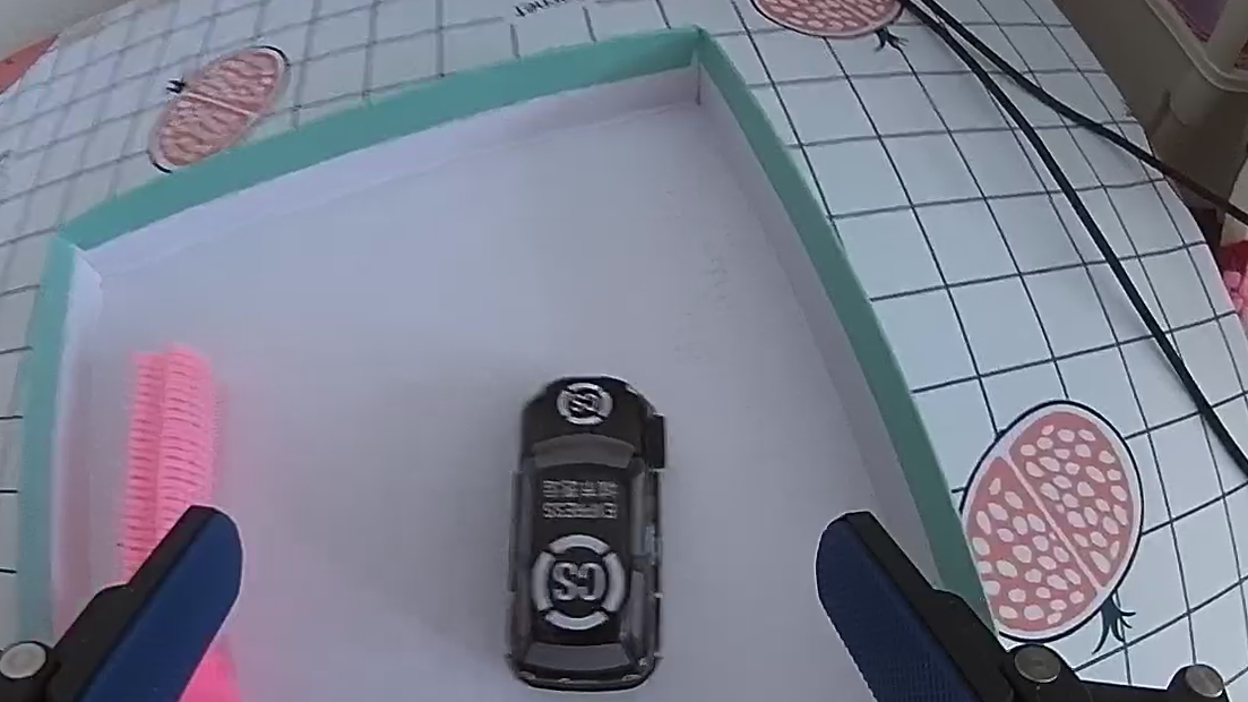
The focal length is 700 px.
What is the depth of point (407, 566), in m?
0.165
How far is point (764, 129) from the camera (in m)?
0.180
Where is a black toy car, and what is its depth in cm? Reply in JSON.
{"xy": [595, 443], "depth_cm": 15.0}
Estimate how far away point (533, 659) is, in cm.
12.8
